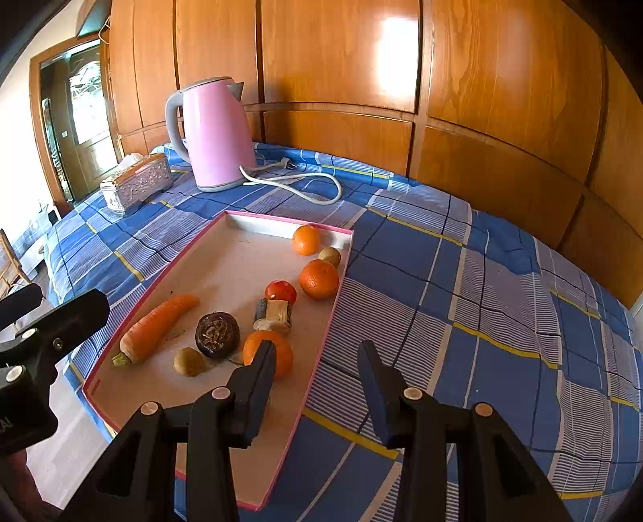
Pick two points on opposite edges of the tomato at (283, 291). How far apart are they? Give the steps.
Real size ≈ 3.0 cm
Edge pixels: (266, 287), (296, 294)
Size in the image = √((296 − 266)² + (294 − 287)²) = 31 px
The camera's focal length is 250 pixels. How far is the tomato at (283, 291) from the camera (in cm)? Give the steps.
Depth = focal length × real size ÷ size in the image = 250 × 3.0 ÷ 31 = 24.2 cm
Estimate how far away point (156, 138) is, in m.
0.77
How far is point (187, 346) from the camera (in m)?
0.21
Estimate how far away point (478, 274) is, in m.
0.29
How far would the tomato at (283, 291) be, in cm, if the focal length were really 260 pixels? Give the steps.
Depth = focal length × real size ÷ size in the image = 260 × 3.0 ÷ 31 = 25.2 cm
